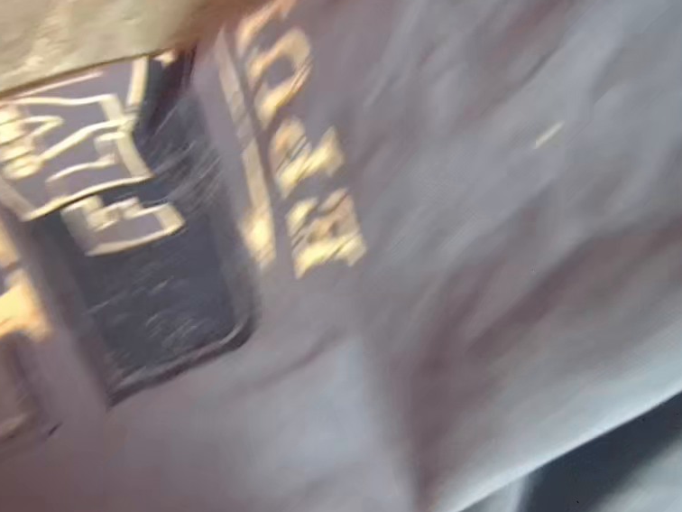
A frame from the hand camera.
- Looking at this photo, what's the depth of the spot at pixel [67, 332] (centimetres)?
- approx. 13.5 centimetres
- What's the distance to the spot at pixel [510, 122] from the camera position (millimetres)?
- approx. 121 millimetres
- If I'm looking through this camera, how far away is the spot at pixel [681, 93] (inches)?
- approx. 4.5 inches
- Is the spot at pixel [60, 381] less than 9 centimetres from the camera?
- no
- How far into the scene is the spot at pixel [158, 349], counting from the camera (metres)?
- approx. 0.134 metres
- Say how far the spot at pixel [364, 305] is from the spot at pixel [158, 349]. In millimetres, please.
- approx. 48 millimetres
